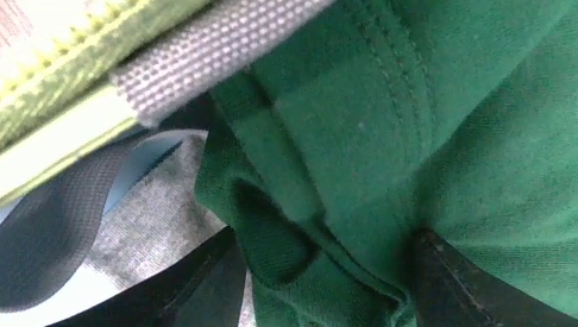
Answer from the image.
Determine whether the spot at pixel 527,58 or the spot at pixel 157,244 is closer to the camera. Answer in a sentence.
Pretty sure it's the spot at pixel 527,58.

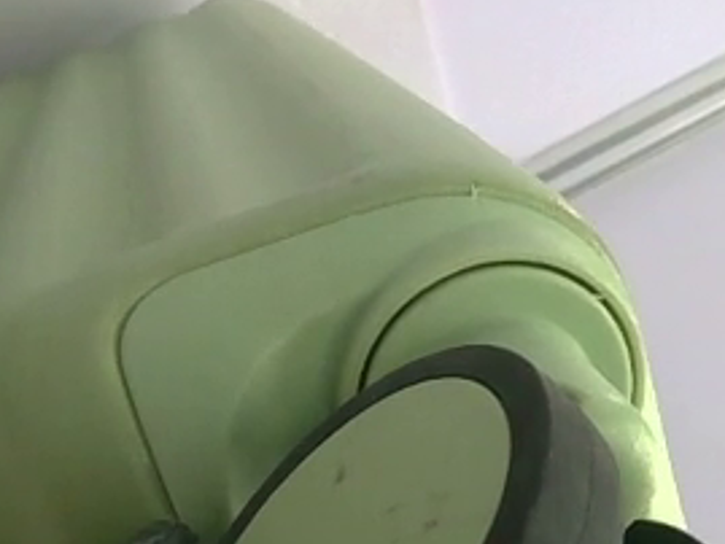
Determine whether the spot at pixel 537,510 or the spot at pixel 653,259 is closer to the camera. Answer in a sentence.
Pretty sure it's the spot at pixel 537,510.

